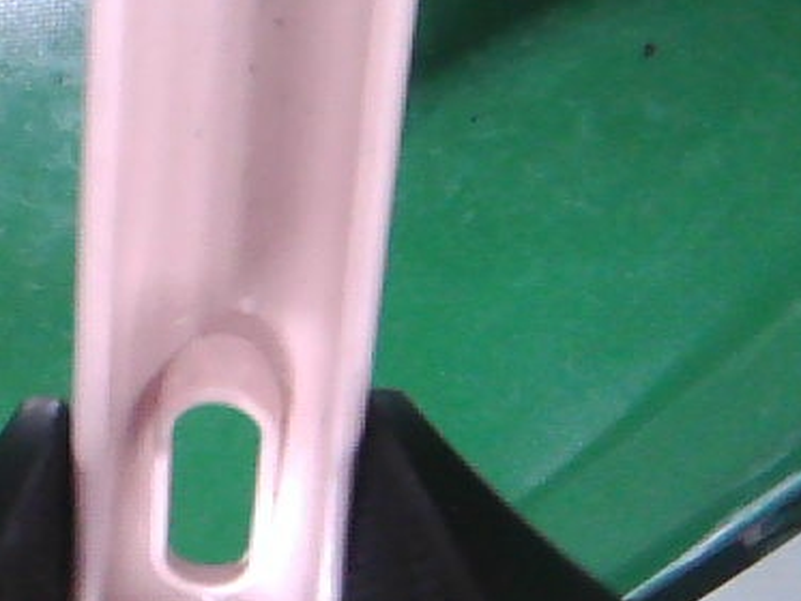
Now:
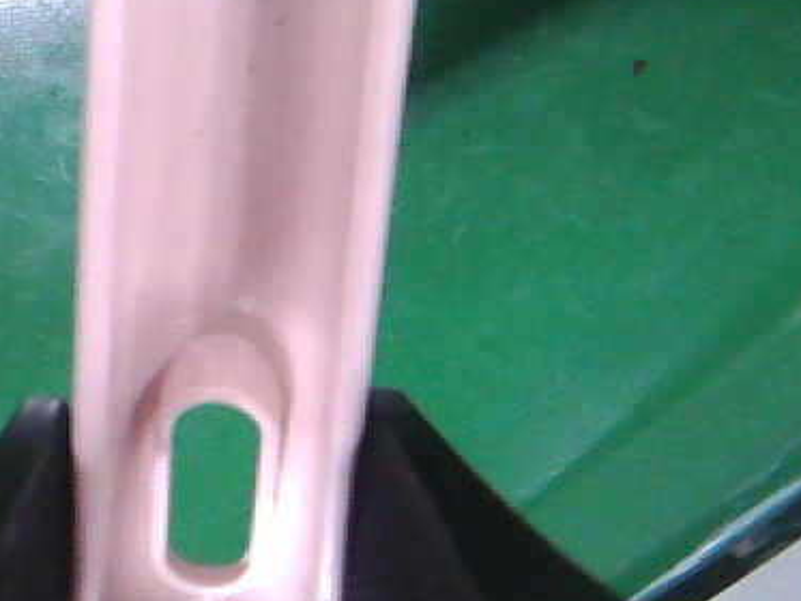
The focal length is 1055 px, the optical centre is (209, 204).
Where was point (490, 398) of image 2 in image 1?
[498, 385]
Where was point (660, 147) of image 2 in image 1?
[670, 132]
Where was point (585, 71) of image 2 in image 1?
[594, 56]
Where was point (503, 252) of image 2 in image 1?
[511, 238]
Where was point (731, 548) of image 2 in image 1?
[739, 536]
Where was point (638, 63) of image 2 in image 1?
[649, 47]
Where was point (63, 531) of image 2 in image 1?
on the gripper
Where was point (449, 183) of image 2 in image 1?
[457, 169]
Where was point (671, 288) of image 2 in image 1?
[680, 275]
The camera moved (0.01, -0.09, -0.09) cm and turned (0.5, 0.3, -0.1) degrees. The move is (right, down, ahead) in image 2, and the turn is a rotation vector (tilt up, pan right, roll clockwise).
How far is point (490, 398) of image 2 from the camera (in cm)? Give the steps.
In image 1: (498, 385)
Lens distortion: small
Corrected for the turn = (498, 385) rotated by (-0.5, -0.3, 0.1) degrees = (492, 395)
Parallax in y = 395 − 398 = -3 px, too small to triangulate
Depth by eye ≈ 22.4 cm
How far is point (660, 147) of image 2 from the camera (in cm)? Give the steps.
In image 1: (670, 132)
Lens distortion: small
Corrected for the turn = (670, 132) rotated by (-0.5, -0.3, 0.1) degrees = (663, 142)
Parallax in y = 142 − 147 = -5 px, too small to triangulate
Depth by eye ≈ 18.6 cm
